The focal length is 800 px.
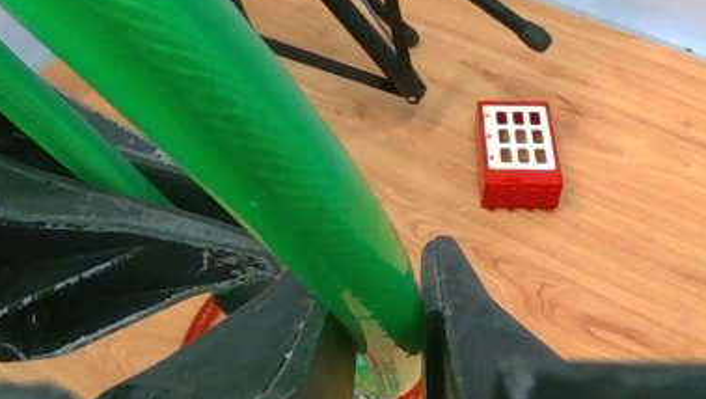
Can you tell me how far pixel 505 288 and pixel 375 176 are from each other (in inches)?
5.88

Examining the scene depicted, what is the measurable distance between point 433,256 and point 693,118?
0.67 m

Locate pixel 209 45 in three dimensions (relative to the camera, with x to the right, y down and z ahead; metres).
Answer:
(-0.012, -0.013, 0.068)

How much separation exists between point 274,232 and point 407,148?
2.025 feet

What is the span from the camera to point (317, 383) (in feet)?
0.31

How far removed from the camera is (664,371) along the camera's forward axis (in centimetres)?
3.5

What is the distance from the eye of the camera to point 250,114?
2.89 inches

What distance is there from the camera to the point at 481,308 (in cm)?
10.1

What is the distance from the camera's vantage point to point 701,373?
0.111ft

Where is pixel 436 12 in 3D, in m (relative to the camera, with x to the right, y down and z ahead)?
(0.089, -0.196, 0.820)

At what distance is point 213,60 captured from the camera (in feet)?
0.23

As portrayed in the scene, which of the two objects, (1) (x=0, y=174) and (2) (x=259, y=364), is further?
(1) (x=0, y=174)

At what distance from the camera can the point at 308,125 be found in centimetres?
8.1

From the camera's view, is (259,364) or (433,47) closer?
(259,364)

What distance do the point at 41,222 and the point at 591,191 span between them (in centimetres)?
53.5

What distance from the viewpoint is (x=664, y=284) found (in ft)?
1.97

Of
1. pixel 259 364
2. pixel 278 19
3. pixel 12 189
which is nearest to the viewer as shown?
pixel 259 364

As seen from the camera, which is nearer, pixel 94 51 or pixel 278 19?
pixel 94 51

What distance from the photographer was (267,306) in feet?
0.34

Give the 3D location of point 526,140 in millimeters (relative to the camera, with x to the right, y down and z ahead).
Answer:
(145, -49, 654)

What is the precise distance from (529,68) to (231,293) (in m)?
0.58

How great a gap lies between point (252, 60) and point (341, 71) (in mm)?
582

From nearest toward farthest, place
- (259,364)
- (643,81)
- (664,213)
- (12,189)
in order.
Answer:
(259,364), (12,189), (664,213), (643,81)
